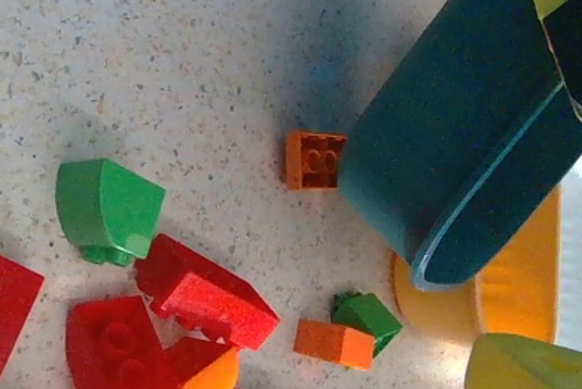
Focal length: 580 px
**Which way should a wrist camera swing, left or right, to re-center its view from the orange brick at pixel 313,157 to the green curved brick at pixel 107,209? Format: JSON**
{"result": "left"}

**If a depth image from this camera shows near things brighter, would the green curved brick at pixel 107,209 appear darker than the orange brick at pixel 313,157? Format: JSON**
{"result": "no"}

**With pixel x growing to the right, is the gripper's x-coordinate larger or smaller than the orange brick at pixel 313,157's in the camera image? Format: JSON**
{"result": "smaller"}

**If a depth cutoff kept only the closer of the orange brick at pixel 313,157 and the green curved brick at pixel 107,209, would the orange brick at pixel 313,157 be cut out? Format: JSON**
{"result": "yes"}

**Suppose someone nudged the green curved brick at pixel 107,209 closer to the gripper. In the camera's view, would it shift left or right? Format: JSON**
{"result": "right"}

